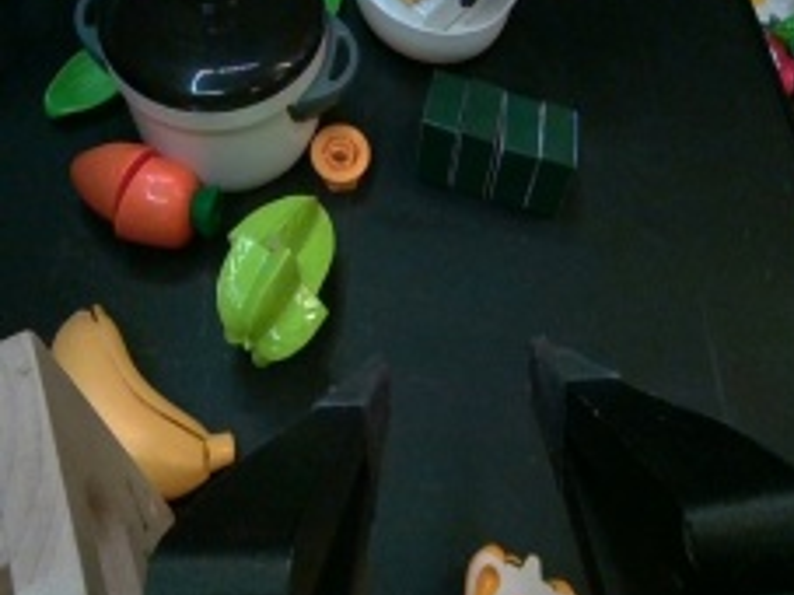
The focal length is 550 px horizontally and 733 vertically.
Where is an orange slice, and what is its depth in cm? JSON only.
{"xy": [344, 159], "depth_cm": 34.0}
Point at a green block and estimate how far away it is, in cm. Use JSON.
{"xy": [501, 141], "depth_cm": 32.2}
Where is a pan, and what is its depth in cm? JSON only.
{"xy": [211, 54], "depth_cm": 27.5}
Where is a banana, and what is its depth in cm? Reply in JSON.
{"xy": [134, 414], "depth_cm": 23.9}
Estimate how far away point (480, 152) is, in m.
0.327
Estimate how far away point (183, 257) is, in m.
0.308
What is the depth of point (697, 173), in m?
0.393
